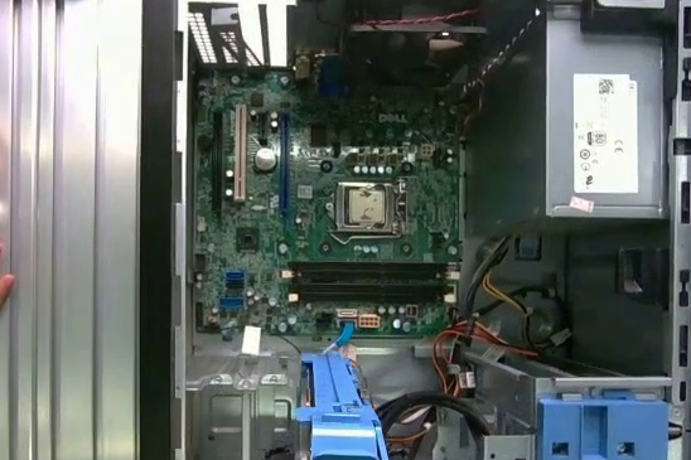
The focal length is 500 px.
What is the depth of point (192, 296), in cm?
45.6
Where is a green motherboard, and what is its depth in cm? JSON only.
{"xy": [341, 216], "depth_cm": 45.2}
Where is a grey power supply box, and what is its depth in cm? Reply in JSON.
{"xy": [585, 114], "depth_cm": 32.2}
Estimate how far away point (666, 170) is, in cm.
32.1
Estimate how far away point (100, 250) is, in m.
0.470
